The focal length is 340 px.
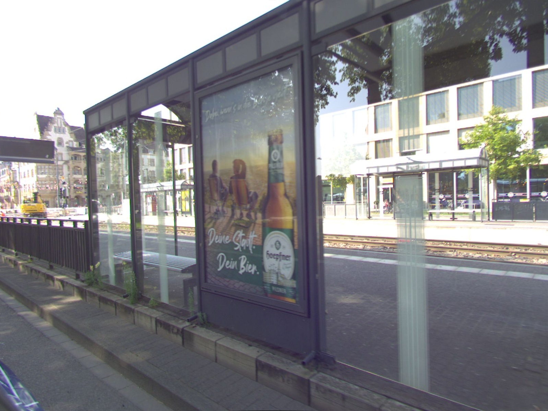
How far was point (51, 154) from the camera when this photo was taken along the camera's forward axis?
39.4 ft

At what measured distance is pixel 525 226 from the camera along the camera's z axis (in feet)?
35.3

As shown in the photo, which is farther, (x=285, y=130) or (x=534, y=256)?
(x=534, y=256)

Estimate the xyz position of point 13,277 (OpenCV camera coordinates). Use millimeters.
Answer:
(-5241, 1414, 6908)

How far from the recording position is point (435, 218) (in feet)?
6.16

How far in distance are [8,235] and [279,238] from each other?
8.59 metres

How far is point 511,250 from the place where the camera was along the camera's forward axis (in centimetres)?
852

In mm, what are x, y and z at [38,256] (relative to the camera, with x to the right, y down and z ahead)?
(-4741, 986, 6918)

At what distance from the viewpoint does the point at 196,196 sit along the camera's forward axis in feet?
10.8

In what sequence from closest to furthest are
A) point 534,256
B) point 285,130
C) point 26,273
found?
point 285,130 → point 26,273 → point 534,256

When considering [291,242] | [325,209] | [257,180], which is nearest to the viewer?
[325,209]

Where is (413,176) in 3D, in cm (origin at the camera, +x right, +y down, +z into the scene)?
(80, -16, 194)

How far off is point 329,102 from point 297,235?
42.5 feet

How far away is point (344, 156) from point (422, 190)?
1.64 feet

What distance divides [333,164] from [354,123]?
0.99 feet

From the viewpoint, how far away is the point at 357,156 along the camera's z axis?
2197 mm

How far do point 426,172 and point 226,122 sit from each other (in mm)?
1713

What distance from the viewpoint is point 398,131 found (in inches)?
77.0

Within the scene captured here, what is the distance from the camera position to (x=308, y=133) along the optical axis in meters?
2.40

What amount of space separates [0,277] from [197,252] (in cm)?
390

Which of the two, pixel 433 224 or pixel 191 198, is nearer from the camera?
pixel 433 224

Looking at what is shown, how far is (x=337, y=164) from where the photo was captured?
224 centimetres

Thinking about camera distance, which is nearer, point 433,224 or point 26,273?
point 433,224
